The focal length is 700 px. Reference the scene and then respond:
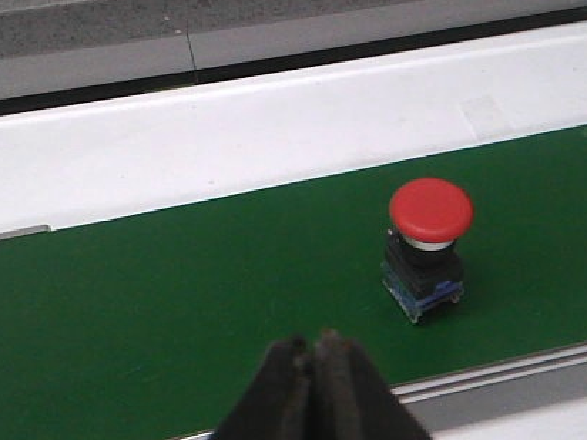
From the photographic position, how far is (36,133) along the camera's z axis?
57.8 cm

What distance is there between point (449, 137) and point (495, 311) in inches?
8.39

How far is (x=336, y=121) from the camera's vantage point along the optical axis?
22.19 inches

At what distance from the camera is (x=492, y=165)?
429 millimetres

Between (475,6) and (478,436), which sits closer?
(478,436)

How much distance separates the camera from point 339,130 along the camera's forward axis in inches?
21.96

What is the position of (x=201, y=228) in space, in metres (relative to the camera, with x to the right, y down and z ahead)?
(-0.055, 0.005, 0.417)

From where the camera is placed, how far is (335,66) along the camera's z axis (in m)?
0.606

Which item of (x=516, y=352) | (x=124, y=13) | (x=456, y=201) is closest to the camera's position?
(x=456, y=201)

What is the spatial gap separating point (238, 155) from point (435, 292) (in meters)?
0.244

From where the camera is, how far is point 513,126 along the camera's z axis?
54.8 cm

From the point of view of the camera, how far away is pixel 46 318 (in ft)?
1.264

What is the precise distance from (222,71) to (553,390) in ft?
1.216

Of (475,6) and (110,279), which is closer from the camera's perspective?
(110,279)

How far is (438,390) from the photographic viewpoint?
35.0 centimetres

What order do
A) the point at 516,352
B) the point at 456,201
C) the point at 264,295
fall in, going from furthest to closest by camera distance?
1. the point at 264,295
2. the point at 516,352
3. the point at 456,201

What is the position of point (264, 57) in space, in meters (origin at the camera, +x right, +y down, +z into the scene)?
(-0.025, -0.140, 0.604)

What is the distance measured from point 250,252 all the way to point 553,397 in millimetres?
196

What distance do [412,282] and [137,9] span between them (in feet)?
1.061

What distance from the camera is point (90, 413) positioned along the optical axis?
0.348m

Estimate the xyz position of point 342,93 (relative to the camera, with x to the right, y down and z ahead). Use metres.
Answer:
(0.041, -0.106, 0.585)

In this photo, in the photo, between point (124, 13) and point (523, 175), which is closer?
point (523, 175)

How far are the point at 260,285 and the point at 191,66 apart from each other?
27.7 cm
